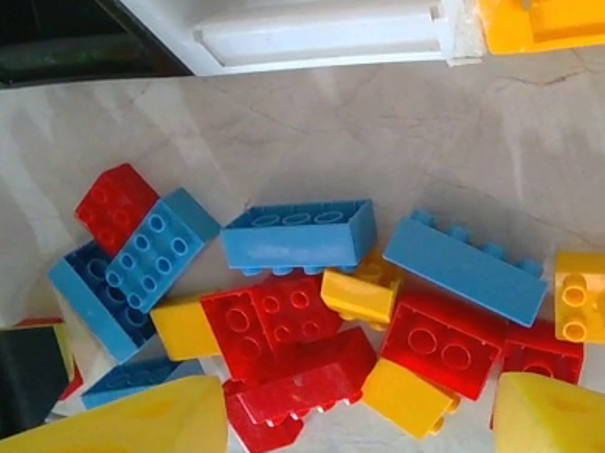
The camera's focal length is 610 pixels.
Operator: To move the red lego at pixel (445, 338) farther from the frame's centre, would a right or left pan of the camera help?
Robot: left
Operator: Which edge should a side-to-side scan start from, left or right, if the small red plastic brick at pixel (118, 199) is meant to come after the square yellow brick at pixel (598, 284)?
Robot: right
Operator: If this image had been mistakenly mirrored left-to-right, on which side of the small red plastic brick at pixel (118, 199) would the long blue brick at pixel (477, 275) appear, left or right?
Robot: left
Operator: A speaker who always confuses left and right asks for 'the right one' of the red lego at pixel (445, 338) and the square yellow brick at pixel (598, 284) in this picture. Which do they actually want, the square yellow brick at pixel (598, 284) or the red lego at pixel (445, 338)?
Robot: the red lego
